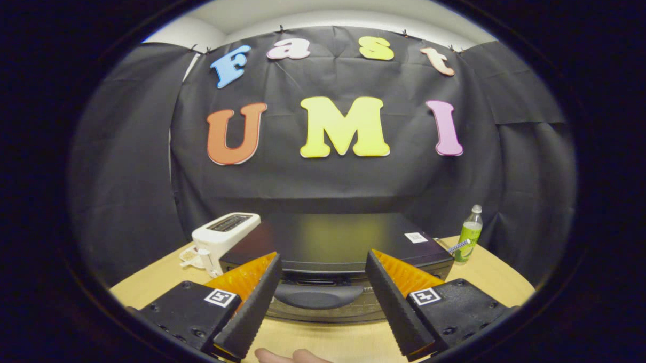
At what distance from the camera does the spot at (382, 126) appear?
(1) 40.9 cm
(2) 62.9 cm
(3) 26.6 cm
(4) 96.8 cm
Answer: 2
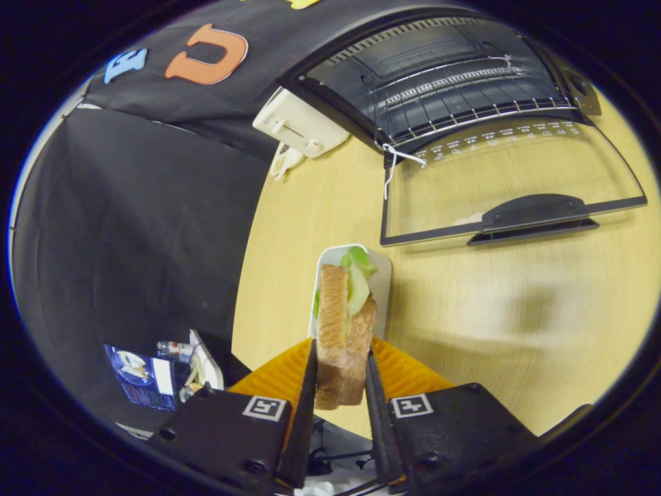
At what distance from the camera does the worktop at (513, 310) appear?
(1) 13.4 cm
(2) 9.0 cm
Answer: 1
